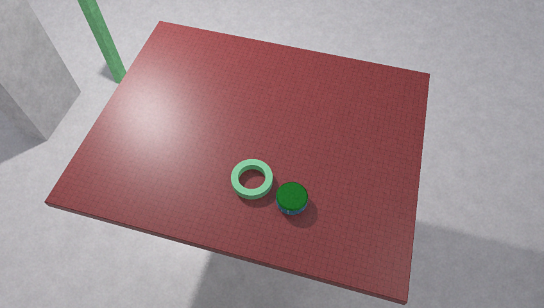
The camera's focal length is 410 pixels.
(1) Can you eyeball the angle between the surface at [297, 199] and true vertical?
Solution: 90°
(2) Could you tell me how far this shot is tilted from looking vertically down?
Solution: 32°
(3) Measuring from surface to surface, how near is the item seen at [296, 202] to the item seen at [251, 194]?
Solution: 2.5 centimetres
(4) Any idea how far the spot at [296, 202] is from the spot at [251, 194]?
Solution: 12.1 centimetres
